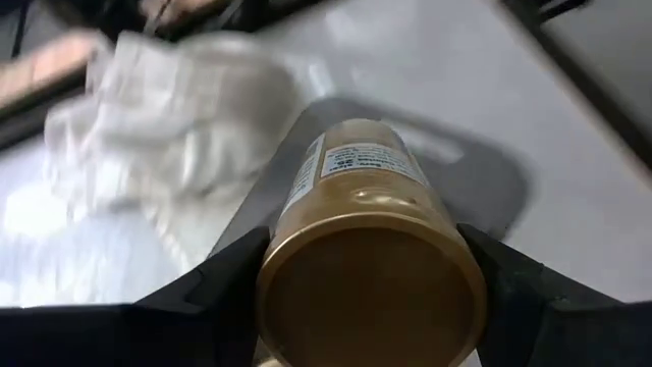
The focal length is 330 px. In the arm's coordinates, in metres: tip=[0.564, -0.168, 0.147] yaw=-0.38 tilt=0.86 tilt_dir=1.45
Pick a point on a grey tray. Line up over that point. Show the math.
Grey tray: pixel (479, 178)
Going straight down, the gripper lands at: (358, 243)
Gap right in the image ≈ 0.067 m
Gap up in the image ≈ 0.087 m
Image right, in the arm's axes = (cos(yaw), sin(yaw)) = (cos(-0.38), sin(-0.38)) = (0.929, -0.371)
Image up, in the arm's axes = (-sin(yaw), cos(yaw)) = (0.371, 0.929)
Move = gap right × image right + gap up × image up = 0.067 × (0.929, -0.371) + 0.087 × (0.371, 0.929) = (0.095, 0.056) m
Goal = tip + move = (0.564, -0.168) + (0.095, 0.056) = (0.659, -0.112) m
Length of the move = √(0.095² + 0.056²) = 0.110 m
Lined up to begin with (within 0.02 m)? 0.110 ≥ 0.02, so no
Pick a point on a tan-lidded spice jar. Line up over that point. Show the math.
Tan-lidded spice jar: pixel (369, 255)
Going straight down, the gripper lands at: (358, 243)
Gap right in the image ≈ 0.010 m
Gap up in the image ≈ -0.013 m
Image right, in the arm's axes = (cos(yaw), sin(yaw)) = (cos(-0.38), sin(-0.38)) = (0.929, -0.371)
Image up, in the arm's axes = (-sin(yaw), cos(yaw)) = (0.371, 0.929)
Move = gap right × image right + gap up × image up = 0.010 × (0.929, -0.371) + (-0.013) × (0.371, 0.929) = (0.004, -0.016) m
Goal = tip + move = (0.564, -0.168) + (0.004, -0.016) = (0.568, -0.184) m
Length of the move = √(0.004² + (-0.016)²) = 0.016 m
Lined up to begin with (within 0.02 m)? 0.016 < 0.02, so yes
